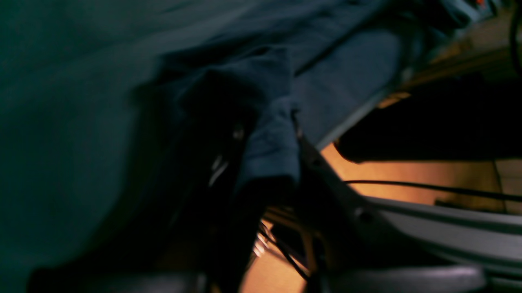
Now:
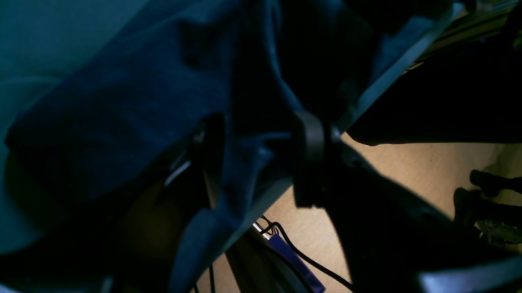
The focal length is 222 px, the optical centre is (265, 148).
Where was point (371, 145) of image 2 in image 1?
[357, 162]
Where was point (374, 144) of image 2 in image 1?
[360, 161]
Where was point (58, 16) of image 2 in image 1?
out of view
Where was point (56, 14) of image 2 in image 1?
out of view
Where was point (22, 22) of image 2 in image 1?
out of view
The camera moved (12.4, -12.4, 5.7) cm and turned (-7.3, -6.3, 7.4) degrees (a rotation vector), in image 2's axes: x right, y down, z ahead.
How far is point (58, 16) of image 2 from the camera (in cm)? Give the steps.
In image 1: out of view, so can't triangulate
Estimated depth ≈ 14.4 cm
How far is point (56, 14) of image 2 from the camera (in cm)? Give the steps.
In image 1: out of view, so can't triangulate
Estimated depth ≈ 14.4 cm
